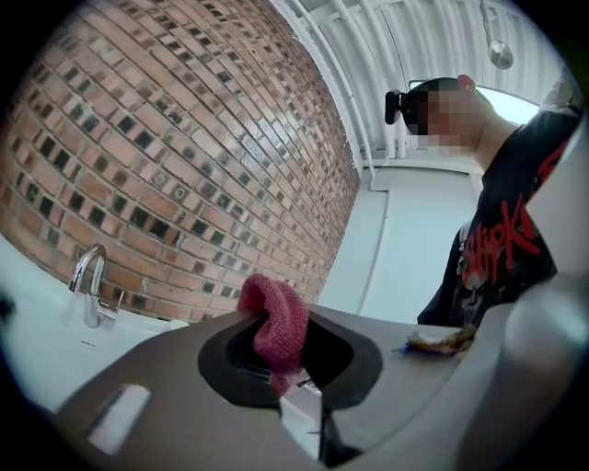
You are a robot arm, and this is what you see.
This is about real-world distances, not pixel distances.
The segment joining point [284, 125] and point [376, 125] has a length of 1364 mm.
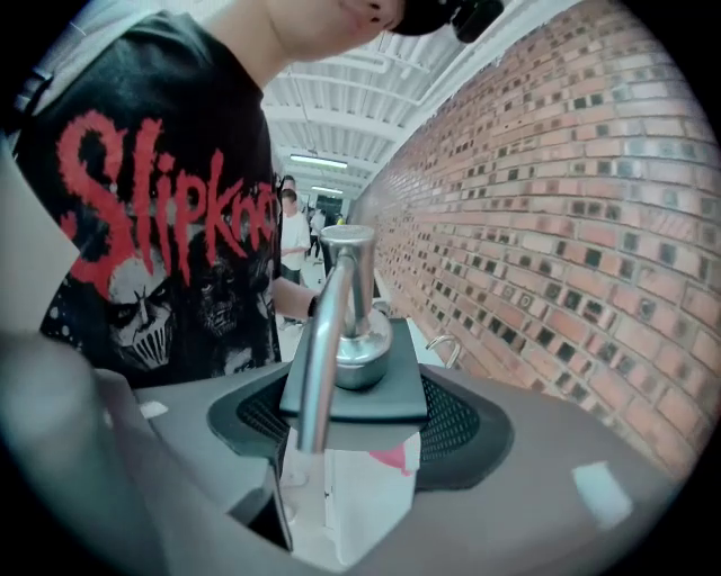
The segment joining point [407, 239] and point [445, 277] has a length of 653 mm.
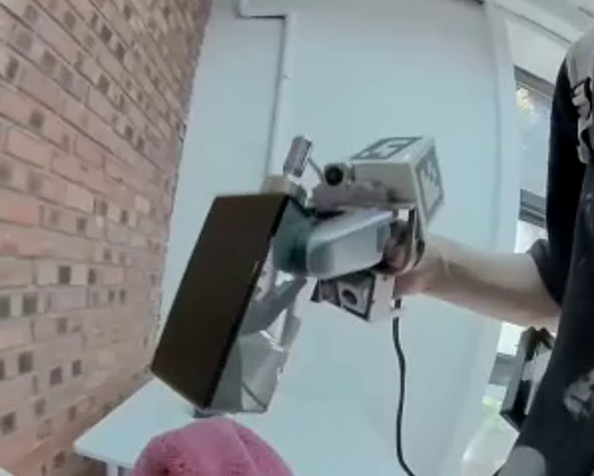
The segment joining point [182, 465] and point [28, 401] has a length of 687 mm.
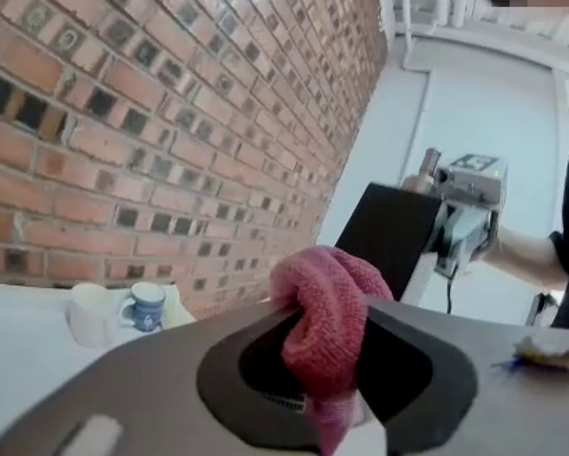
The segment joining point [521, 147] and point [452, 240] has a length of 1411 mm.
